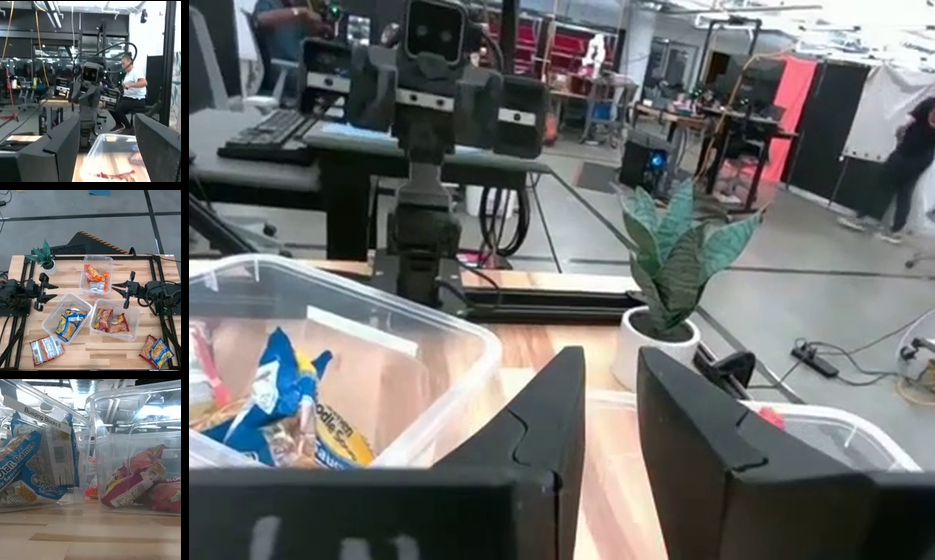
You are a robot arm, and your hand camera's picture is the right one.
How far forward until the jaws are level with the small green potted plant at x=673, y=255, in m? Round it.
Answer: 0.41 m
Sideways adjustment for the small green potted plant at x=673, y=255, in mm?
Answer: 105 mm right
